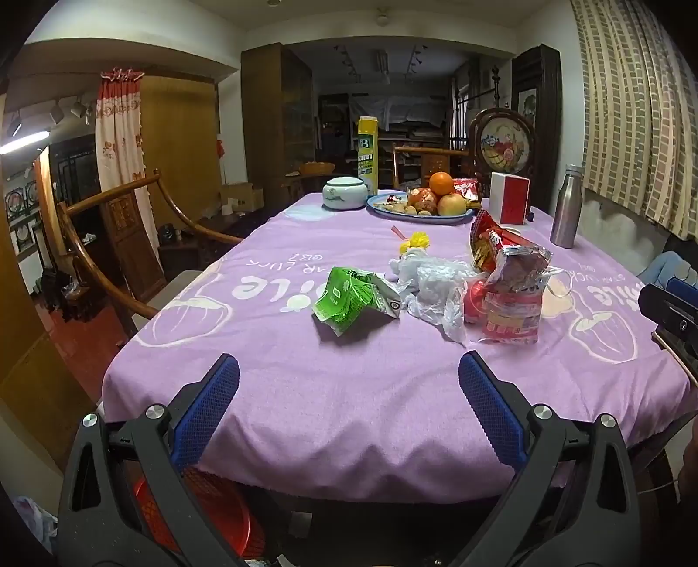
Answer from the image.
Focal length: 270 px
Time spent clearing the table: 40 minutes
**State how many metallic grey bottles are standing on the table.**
There is one metallic grey bottle on the table.

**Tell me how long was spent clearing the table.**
Clearing the table took 40 minutes.

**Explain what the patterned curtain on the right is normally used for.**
It is normally used to cover a window and block light or give privacy.

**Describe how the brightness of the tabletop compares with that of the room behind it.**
The tabletop is fairly well lit, while the room behind it is darker.

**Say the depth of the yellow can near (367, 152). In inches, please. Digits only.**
31.2

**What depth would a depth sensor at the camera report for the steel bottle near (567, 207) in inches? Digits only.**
19.5

